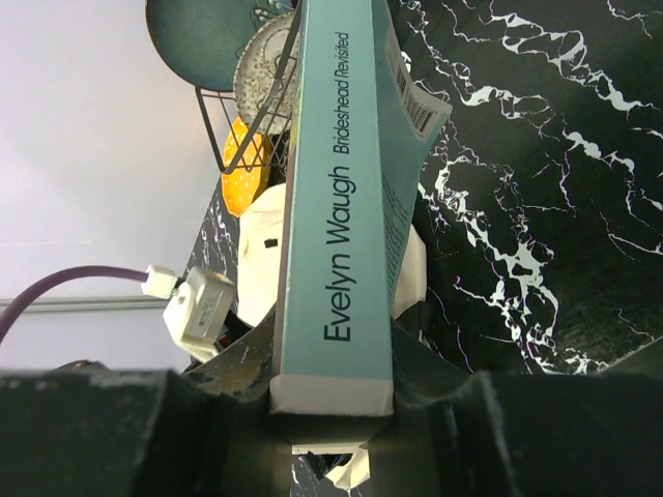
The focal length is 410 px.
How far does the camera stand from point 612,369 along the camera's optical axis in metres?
0.269

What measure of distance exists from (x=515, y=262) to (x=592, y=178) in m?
0.083

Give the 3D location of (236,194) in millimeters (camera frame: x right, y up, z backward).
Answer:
(-186, 110, -761)

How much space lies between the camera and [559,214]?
0.987 feet

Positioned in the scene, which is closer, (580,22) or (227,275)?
(580,22)

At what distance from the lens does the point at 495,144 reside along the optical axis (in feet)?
1.138

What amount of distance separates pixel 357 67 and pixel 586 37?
0.899ft

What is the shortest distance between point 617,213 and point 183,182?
32.35 inches

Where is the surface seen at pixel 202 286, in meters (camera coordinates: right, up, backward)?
(-0.088, -0.022, -0.269)

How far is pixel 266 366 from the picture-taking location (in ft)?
0.257

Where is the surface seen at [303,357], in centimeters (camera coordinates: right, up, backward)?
(-0.6, -1.8, -7.2)

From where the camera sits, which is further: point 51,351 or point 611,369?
point 51,351

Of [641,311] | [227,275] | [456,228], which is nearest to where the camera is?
[641,311]

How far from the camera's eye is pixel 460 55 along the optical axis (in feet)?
1.246

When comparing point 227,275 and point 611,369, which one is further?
point 227,275

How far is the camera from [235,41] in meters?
0.624

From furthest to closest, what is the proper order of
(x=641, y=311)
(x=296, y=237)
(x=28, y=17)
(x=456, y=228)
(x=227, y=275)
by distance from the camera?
(x=227, y=275)
(x=28, y=17)
(x=456, y=228)
(x=641, y=311)
(x=296, y=237)

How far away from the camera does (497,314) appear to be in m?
0.340

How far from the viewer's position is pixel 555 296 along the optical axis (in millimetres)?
302

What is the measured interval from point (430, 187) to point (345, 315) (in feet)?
1.150

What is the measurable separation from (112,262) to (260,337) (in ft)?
3.430

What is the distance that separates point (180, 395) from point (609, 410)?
36 mm

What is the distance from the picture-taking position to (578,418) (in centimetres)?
3.2
